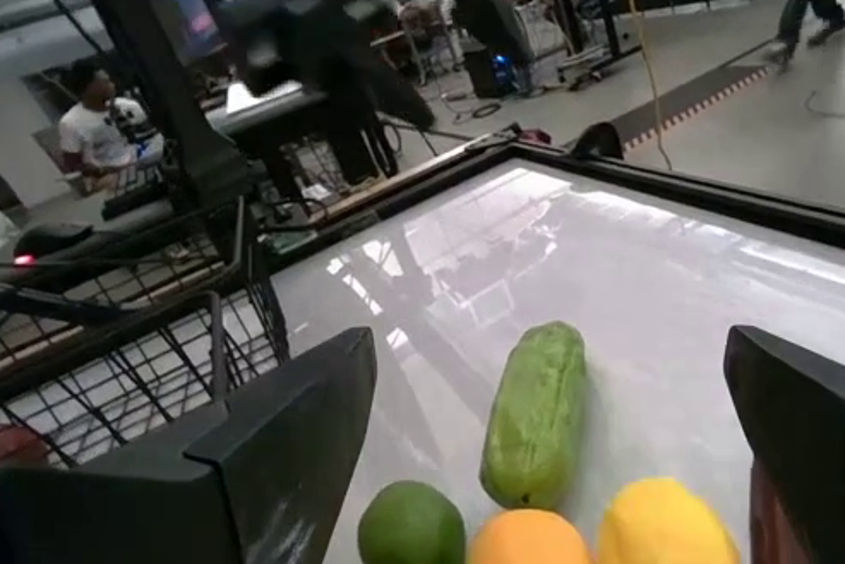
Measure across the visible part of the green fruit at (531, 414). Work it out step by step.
True span ≈ 4.5 cm
Opposite edges: (492, 408), (582, 423)
Span in pixels = √((582 − 492)² + (423 − 408)²) = 91 px
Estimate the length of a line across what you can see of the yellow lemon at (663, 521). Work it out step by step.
True span ≈ 4.2 cm
Opposite edges: (604, 521), (719, 521)
Span in pixels = 719 − 604 = 115 px
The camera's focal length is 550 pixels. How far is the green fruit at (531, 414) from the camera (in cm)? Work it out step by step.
Distance from the camera = focal length × true span / span in pixels = 550 × 4.5 / 91 = 27.2 cm
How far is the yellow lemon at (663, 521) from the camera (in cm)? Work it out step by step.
Distance from the camera = focal length × true span / span in pixels = 550 × 4.2 / 115 = 20.1 cm
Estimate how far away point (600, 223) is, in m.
0.521
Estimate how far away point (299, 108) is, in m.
1.075
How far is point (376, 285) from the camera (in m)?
0.562
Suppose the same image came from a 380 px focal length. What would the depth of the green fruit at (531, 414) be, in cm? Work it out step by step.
Distance from the camera = focal length × true span / span in pixels = 380 × 4.5 / 91 = 18.8 cm
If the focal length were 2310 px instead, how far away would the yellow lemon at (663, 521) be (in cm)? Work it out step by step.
Distance from the camera = focal length × true span / span in pixels = 2310 × 4.2 / 115 = 84.4 cm
